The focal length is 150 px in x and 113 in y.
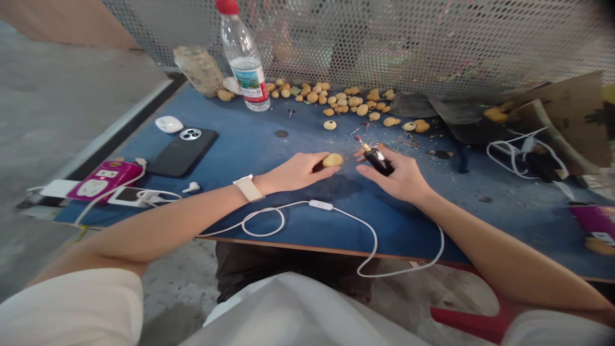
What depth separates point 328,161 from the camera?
32.1cm

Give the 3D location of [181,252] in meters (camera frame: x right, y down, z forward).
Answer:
(-0.765, 0.636, 0.929)

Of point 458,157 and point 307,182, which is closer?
point 307,182

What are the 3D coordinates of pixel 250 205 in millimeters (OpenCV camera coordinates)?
(-104, 78, 286)

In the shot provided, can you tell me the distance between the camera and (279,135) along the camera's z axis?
0.366 m

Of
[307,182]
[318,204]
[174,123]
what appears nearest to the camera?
[318,204]

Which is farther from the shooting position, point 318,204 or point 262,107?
point 262,107

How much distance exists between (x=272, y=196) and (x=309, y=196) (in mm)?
73

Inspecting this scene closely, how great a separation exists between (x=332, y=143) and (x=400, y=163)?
167 mm

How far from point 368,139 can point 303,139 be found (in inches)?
6.37

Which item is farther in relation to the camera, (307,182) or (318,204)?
(307,182)

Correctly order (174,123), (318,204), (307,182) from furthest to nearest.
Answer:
(174,123) > (307,182) > (318,204)

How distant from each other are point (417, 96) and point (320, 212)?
1.766 feet

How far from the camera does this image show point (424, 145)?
0.367 m

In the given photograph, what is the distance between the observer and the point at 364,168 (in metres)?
0.243

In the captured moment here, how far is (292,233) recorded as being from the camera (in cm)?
26.1

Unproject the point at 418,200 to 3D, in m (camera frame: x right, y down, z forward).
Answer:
(0.177, 0.052, 0.233)

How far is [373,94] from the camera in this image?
43.8cm

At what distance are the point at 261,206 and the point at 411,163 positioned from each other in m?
0.273

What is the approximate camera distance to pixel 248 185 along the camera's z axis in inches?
9.09

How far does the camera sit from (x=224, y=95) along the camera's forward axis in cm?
40.9

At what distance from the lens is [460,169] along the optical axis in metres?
0.340

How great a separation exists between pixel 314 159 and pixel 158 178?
325 mm
